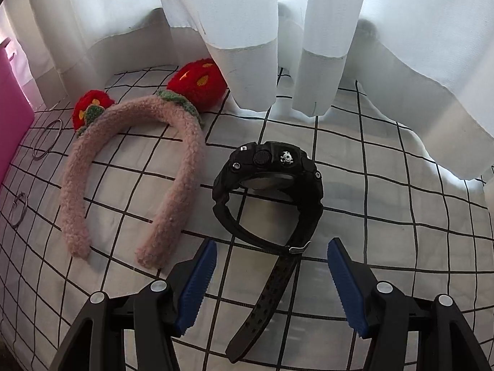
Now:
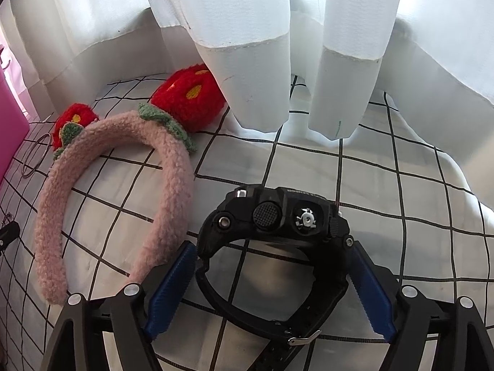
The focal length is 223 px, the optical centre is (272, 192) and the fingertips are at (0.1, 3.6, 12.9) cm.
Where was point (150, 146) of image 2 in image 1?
[165, 123]
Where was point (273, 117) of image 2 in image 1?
[264, 100]
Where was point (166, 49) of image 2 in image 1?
[173, 45]
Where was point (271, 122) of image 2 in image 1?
[262, 105]
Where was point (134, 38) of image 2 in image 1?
[142, 34]
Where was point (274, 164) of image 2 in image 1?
[265, 135]
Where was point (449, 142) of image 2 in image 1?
[409, 118]
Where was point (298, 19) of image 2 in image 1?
[284, 23]
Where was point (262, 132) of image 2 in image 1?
[255, 111]
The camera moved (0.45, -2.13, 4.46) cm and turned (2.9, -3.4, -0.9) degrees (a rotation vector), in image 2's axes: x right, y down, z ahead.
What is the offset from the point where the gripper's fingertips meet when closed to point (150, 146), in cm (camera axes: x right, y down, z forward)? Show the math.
Match in image 1: (165, 123)
Lens distortion: large, but it has little effect on this depth
Corrected for the turn = (165, 123) rotated by (-2.9, 3.4, 0.9) degrees = (183, 135)
Disparity in x = 183 - 150 = 33 px
Pixels from centre = 183 - 272 = -89 px
Depth = (focal length * move right - pixels from centre * move ahead) / disparity = (223 * 0.45 - (-89) * 4.46) / 33 = (100.35 - (-396.94)) / 33 = 497.29 / 33 = 15.1 cm
Right of the camera ≈ -9.5 cm
Down from the camera ≈ -3.5 cm
Offset = (right, down, depth) - fingertips = (-9.5, -3.5, 15.1) - (0.1, 3.6, 12.9) = (-9.6, -7.1, 2.2) cm
Between the fingers? no
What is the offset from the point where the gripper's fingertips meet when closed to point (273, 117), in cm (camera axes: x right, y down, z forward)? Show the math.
Match in image 1: (264, 100)
Lens distortion: small
Corrected for the turn = (264, 100) rotated by (-2.9, 3.4, 0.9) degrees = (279, 113)
Disparity in x = 279 - 273 = 6 px, too small to triangulate
Depth by eye ≈ 13.7 cm
Right of the camera ≈ 0.1 cm
Down from the camera ≈ -4.8 cm
Offset = (right, down, depth) - fingertips = (0.1, -4.8, 13.7) - (0.1, 3.6, 12.9) = (0.0, -8.4, 0.8) cm
Between the fingers? no
